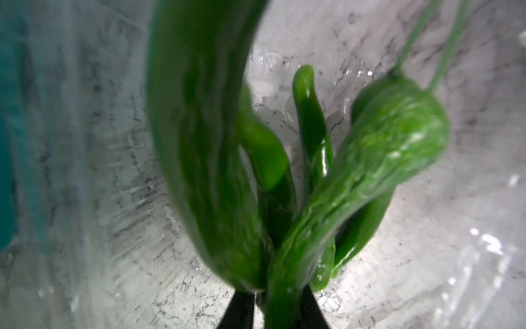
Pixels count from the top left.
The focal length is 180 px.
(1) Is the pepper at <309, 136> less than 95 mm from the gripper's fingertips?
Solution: Yes.
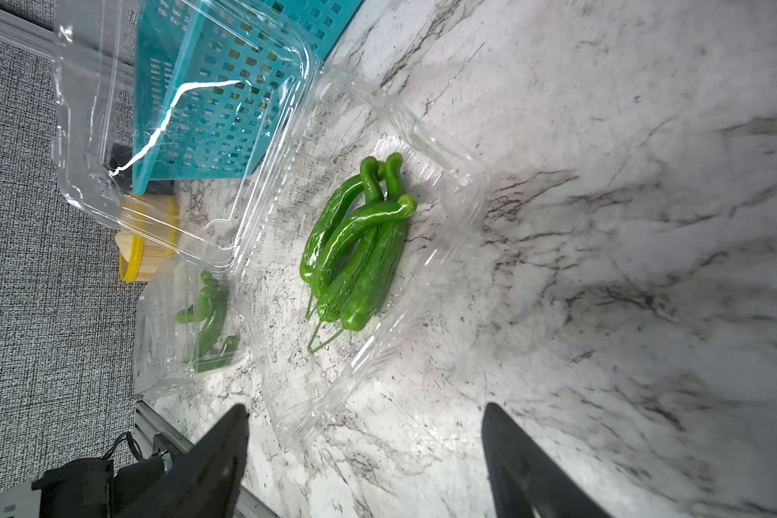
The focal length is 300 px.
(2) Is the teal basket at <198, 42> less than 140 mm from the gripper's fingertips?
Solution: No.
